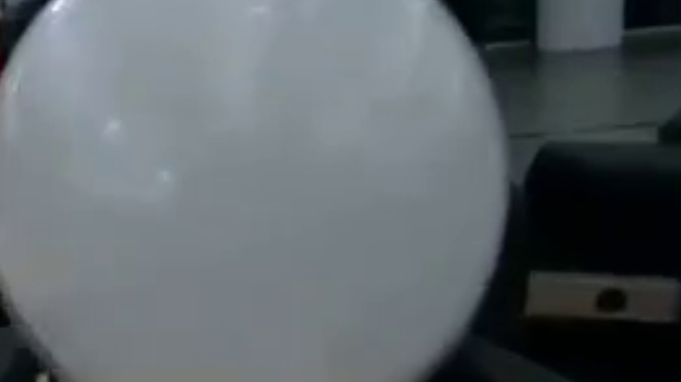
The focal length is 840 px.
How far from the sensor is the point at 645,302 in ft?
0.626

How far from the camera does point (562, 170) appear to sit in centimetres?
18.4

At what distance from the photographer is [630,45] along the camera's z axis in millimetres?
4910

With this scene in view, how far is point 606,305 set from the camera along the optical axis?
0.635 feet

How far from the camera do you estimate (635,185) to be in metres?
0.183

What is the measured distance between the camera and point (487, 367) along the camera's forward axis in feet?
0.325

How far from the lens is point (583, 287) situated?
7.48 inches
